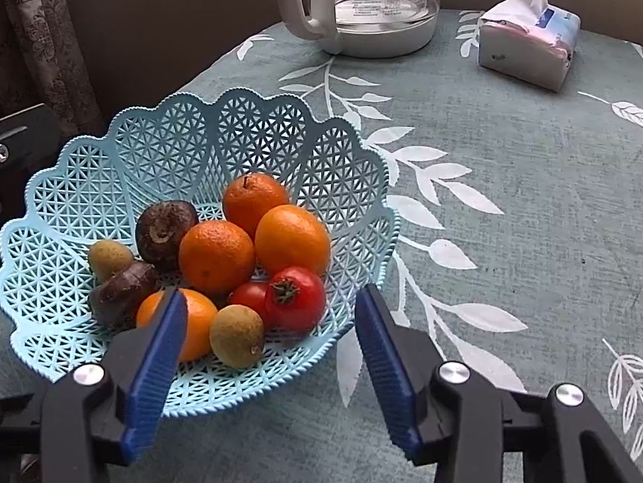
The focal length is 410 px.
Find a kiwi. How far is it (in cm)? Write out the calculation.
Location: (236, 331)
Endpoints: (209, 336), (264, 336)
Span in pixels = 264 − 209 = 55 px
True span ≈ 2.4 cm
Distance from the camera = focal length × true span ÷ span in pixels = 410 × 2.4 ÷ 55 = 17.9 cm
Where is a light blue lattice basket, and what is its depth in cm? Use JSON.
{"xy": [181, 149], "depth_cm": 28.3}
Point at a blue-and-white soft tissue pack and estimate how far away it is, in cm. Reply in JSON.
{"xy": [526, 39], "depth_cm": 30.6}
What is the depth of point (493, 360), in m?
0.162
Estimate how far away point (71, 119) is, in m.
0.902
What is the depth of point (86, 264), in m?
0.230
